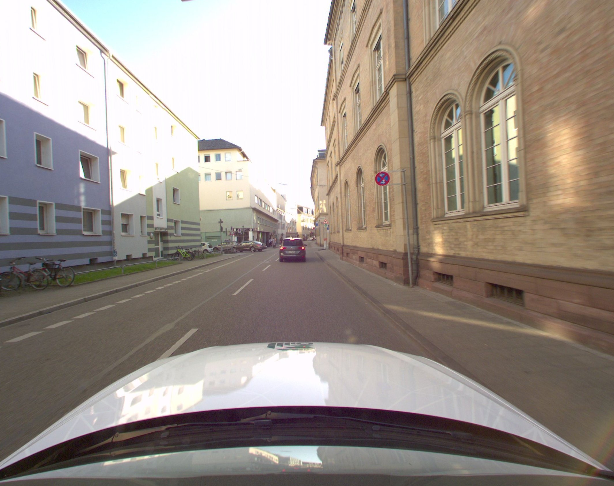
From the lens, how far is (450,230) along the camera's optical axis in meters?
6.60

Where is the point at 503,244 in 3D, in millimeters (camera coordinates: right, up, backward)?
(3354, -19, -5076)

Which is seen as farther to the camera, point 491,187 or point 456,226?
point 456,226

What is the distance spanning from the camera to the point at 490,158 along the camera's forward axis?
5850 millimetres

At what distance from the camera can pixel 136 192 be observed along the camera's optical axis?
56.5 ft

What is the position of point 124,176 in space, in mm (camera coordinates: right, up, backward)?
(-11638, 4128, -16709)

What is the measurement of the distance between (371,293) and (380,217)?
14.2 feet

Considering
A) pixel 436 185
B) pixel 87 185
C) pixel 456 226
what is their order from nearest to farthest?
1. pixel 456 226
2. pixel 436 185
3. pixel 87 185

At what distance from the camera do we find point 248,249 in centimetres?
3455

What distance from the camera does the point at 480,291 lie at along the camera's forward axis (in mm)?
5624

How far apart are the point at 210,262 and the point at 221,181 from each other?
2515 cm

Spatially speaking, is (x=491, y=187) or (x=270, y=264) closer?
(x=491, y=187)

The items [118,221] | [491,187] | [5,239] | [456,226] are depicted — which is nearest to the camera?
[491,187]

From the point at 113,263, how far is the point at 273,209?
5716 cm

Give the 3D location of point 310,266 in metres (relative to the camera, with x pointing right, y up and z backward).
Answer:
(0.13, -1.27, -15.80)

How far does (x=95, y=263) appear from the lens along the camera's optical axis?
13.8 metres

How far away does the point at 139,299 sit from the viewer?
756 centimetres

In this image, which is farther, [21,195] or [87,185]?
[87,185]

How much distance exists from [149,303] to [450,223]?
24.6ft

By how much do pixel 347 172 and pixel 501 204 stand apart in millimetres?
10578

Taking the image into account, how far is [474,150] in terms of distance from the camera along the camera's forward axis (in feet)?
19.1

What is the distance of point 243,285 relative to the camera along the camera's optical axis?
8997 millimetres

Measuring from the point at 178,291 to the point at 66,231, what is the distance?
26.0ft
